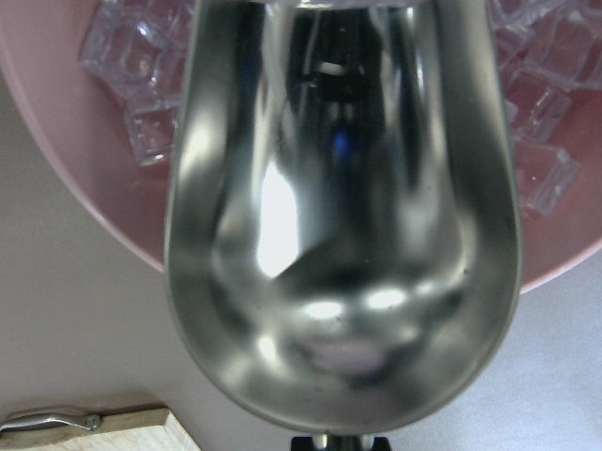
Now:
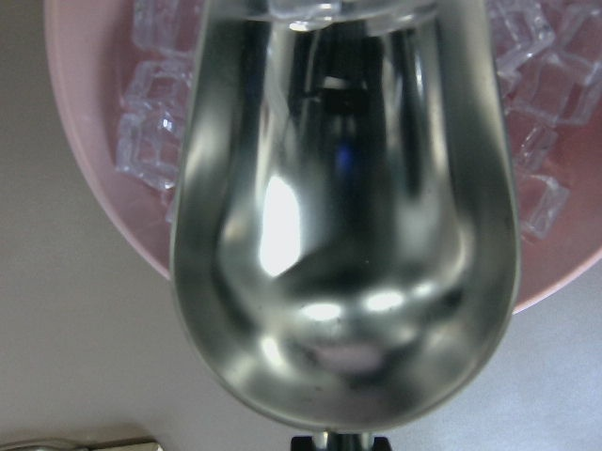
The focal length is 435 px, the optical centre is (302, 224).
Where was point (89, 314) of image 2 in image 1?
[88, 279]
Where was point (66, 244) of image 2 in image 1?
[57, 206]
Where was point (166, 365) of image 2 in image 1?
[171, 330]
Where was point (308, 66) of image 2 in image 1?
moved
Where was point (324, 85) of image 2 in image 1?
moved
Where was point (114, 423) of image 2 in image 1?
[123, 389]
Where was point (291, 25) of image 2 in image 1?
out of view
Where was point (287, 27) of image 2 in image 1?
out of view
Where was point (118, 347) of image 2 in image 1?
[120, 313]
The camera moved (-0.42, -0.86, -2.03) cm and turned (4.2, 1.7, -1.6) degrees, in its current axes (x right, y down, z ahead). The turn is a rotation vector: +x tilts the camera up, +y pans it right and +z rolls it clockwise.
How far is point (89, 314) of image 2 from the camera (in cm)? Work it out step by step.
Match in image 1: (88, 279)
Lens distortion: small
With the camera's turn undone = (88, 279) rotated by (-4.2, -1.7, 1.6) degrees = (67, 306)
Shift in x = 67 - 89 = -22 px
Pixels from centre = 67 - 302 = -235 px
Depth = (focal length * move right - pixels from centre * move ahead) / shift = (435 * (-0.42) - (-235) * (-2.03)) / (-22) = (-182.7 - 477.05) / (-22) = -659.75 / (-22) = 30.0 cm
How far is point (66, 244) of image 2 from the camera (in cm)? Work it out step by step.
Match in image 1: (57, 206)
Lens distortion: small
With the camera's turn undone = (57, 206) rotated by (-4.2, -1.7, 1.6) degrees = (40, 231)
Shift in x = 40 - 66 = -26 px
Pixels from centre = 40 - 302 = -262 px
Depth = (focal length * move right - pixels from centre * move ahead) / shift = (435 * (-0.42) - (-262) * (-2.03)) / (-26) = (-182.7 - 531.86) / (-26) = -714.56 / (-26) = 27.5 cm
